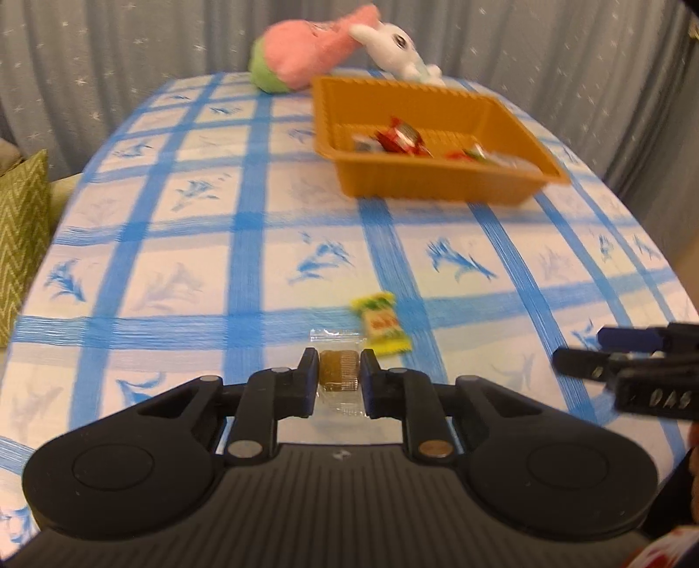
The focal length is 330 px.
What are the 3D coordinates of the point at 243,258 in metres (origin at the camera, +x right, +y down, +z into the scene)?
(-0.077, -0.014, 0.251)

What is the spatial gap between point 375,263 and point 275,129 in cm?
25.7

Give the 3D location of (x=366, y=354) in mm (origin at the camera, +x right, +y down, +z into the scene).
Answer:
(11, 32, 132)

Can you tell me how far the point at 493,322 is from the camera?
0.23 m

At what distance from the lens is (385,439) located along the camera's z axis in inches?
6.72

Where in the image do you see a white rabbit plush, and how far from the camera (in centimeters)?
(393, 44), 42.0 centimeters

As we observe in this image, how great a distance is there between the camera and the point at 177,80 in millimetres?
581

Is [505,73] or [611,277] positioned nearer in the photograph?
[611,277]

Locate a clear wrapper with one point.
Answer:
(340, 372)

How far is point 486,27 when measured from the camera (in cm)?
61.8

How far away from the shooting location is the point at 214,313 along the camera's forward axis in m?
0.21

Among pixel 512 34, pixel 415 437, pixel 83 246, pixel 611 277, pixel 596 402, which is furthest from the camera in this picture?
pixel 512 34

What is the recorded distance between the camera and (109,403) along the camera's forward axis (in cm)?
16.1

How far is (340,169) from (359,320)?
5.36 inches

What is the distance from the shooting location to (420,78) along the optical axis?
0.47 m

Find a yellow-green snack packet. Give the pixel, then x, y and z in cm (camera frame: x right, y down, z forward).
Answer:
(381, 322), at (2.7, 3.1, 21.2)

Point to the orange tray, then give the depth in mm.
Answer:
(437, 184), 293 mm

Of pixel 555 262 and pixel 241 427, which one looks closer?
pixel 241 427

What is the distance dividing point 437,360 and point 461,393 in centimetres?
12.5

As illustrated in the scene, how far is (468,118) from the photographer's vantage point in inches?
16.01

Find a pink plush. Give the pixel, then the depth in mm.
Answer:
(305, 47), 418 mm

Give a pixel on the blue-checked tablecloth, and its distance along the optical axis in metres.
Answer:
[174,261], 0.242 metres

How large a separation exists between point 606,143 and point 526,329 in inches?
46.34
